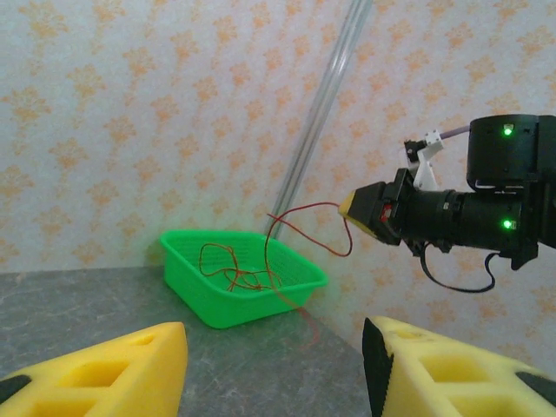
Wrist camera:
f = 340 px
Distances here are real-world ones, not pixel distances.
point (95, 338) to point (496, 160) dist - 561 mm.
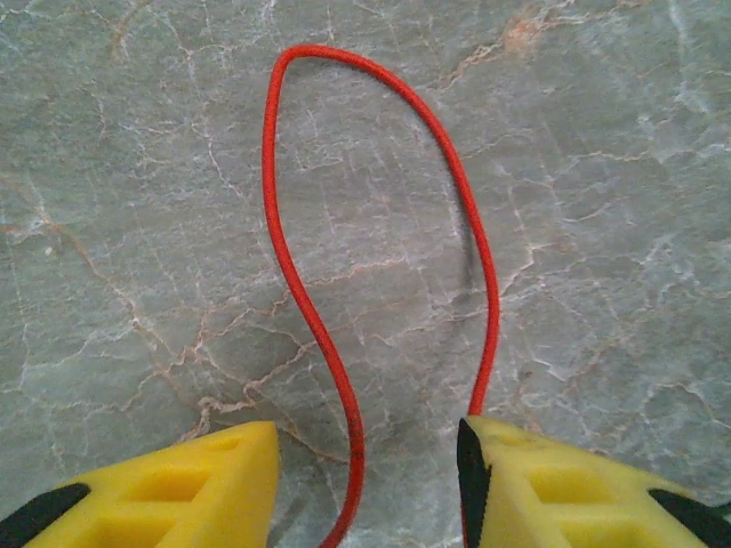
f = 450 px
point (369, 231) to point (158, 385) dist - 72 mm.
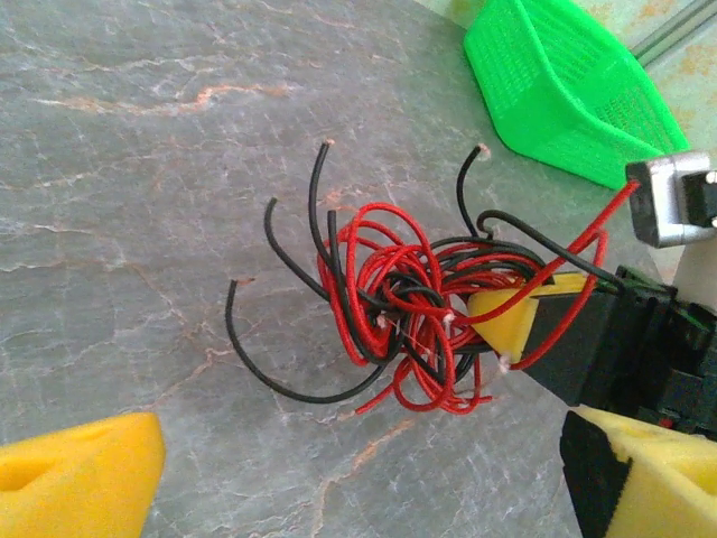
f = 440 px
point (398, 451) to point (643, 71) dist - 739 mm.
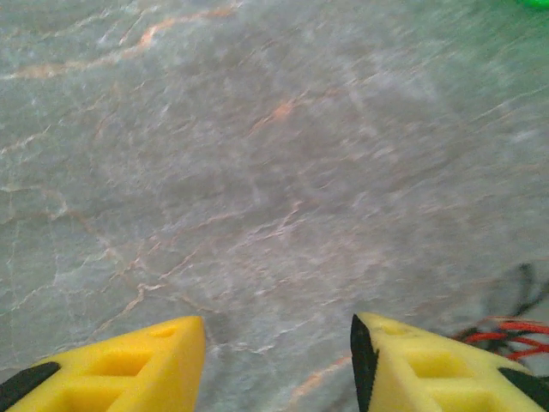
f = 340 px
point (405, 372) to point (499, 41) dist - 366 mm.
